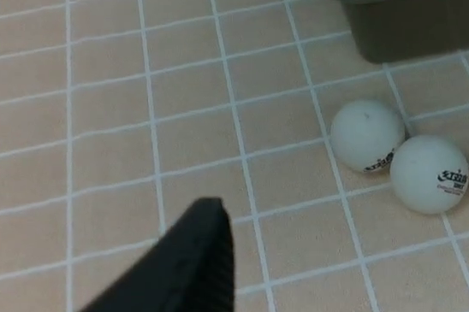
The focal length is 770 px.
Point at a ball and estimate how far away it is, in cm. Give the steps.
Location: (429, 167)
Edges: (430, 135), (430, 214)
Size in pixels = 214 - 135 = 79 px
Actual size ≈ 3.9 cm
Depth = focal length · actual size / size in pixels = 770 · 3.9 / 79 = 38.0 cm
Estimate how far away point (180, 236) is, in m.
0.10
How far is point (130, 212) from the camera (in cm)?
41.3
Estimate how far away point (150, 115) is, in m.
0.46
